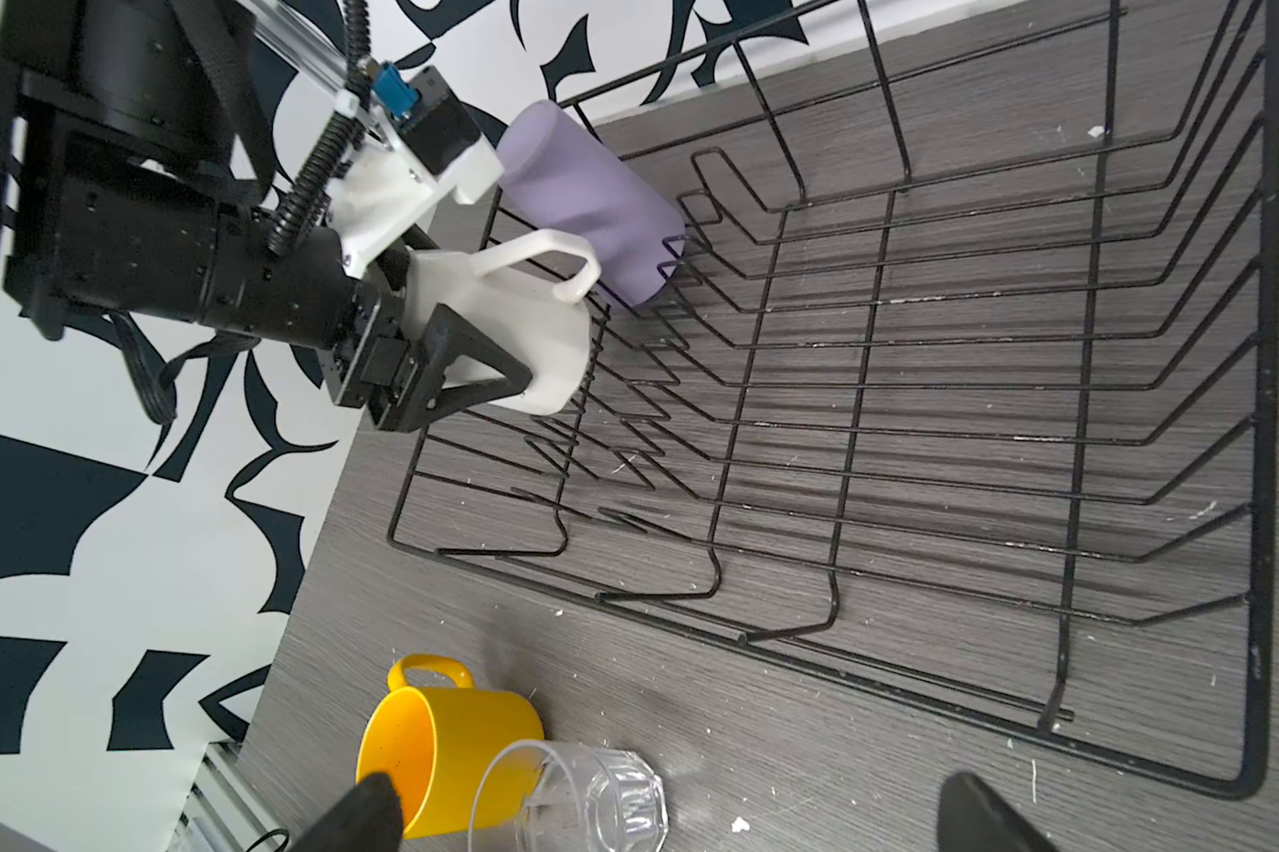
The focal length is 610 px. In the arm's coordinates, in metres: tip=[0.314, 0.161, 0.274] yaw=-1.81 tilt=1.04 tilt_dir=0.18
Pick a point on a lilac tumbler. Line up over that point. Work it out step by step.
Lilac tumbler: at (567, 181)
Where the gripper would land: (996, 778)
Gap right in the image ≈ -0.156 m
Gap up in the image ≈ 0.311 m
Image right, in the arm's axes = (cos(yaw), sin(yaw)) = (cos(-1.81), sin(-1.81)) = (-0.237, -0.972)
Image up, in the arm's axes = (-sin(yaw), cos(yaw)) = (0.972, -0.237)
Move = gap right × image right + gap up × image up = -0.156 × (-0.237, -0.972) + 0.311 × (0.972, -0.237) = (0.339, 0.078) m
Goal = tip + move = (0.314, 0.161) + (0.339, 0.078) = (0.653, 0.239) m
Length of the move = √(0.339² + 0.078²) = 0.348 m
Lined up before the move (within 0.02 m)? 0.348 ≥ 0.02, so no
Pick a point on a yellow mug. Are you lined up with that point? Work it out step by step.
Yellow mug: at (439, 732)
Where the gripper would land: (996, 778)
Gap right in the image ≈ -0.274 m
Gap up in the image ≈ 0.020 m
Image right, in the arm's axes = (cos(yaw), sin(yaw)) = (cos(-1.81), sin(-1.81)) = (-0.237, -0.972)
Image up, in the arm's axes = (-sin(yaw), cos(yaw)) = (0.972, -0.237)
Move = gap right × image right + gap up × image up = -0.274 × (-0.237, -0.972) + 0.020 × (0.972, -0.237) = (0.084, 0.262) m
Goal = tip + move = (0.314, 0.161) + (0.084, 0.262) = (0.398, 0.423) m
Length of the move = √(0.084² + 0.262²) = 0.275 m
Lined up (within 0.02 m)? 0.275 ≥ 0.02, so no
